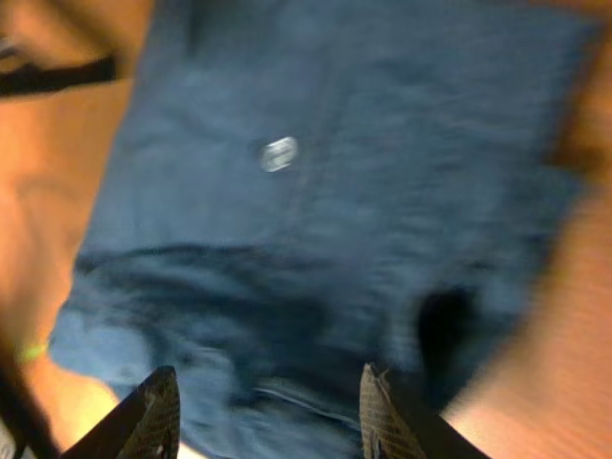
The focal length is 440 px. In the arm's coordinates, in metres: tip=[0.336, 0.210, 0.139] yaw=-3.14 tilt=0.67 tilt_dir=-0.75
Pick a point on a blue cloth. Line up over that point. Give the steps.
Blue cloth: at (266, 279)
Where the gripper would land: (400, 319)
Gap right in the picture: about -0.071 m
Gap up in the picture: about 0.015 m
Picture right, in the arm's axes = (cos(yaw), sin(yaw)) = (cos(-3.14), sin(-3.14)) = (-1.000, -0.002)
Picture up, in the arm's axes = (-sin(yaw), cos(yaw)) = (0.002, -1.000)
Move = gap right * picture right + gap up * picture up = -0.071 * (-1.000, -0.002) + 0.015 * (0.002, -1.000) = (0.071, -0.015) m
Target = tip + move = (0.336, 0.210) + (0.071, -0.015) = (0.407, 0.195) m
Length of the move = sqrt(0.071^2 + (-0.015)^2) = 0.073 m
Lined up before moving (within 0.02 m)? 0.073 >= 0.02, so no
